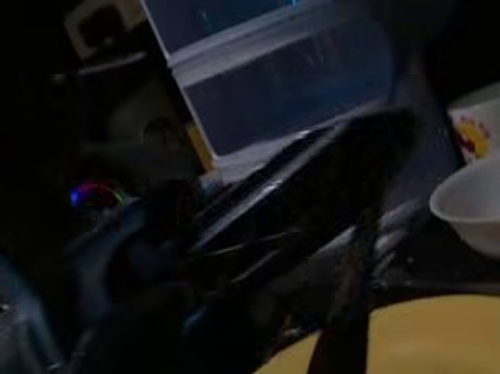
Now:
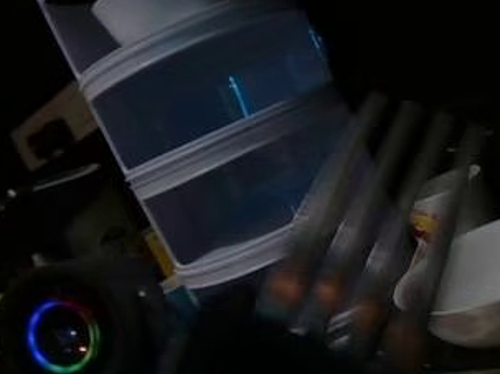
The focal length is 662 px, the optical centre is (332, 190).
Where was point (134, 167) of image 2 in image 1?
[175, 51]
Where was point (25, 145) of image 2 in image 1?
[76, 32]
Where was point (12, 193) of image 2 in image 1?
[59, 75]
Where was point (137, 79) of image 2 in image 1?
out of view
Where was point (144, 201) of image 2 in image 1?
[184, 89]
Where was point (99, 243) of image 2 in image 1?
[143, 131]
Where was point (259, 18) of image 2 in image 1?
out of view
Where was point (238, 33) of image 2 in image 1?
out of view
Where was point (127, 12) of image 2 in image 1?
out of view
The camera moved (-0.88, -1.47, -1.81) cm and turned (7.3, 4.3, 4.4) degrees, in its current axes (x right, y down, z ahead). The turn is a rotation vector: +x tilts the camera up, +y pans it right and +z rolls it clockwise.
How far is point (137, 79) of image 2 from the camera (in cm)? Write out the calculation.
Same point in image 1: out of view, so can't triangulate
Depth by eye ≈ 58.7 cm
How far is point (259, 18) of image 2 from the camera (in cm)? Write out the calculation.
Same point in image 1: out of view, so can't triangulate
Depth by eye ≈ 61.9 cm
